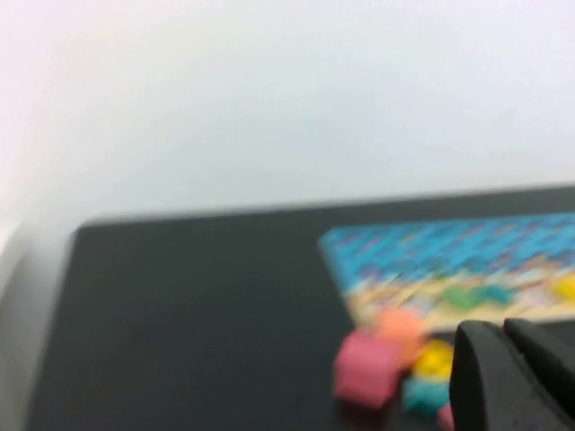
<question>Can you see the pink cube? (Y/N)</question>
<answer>Y.</answer>
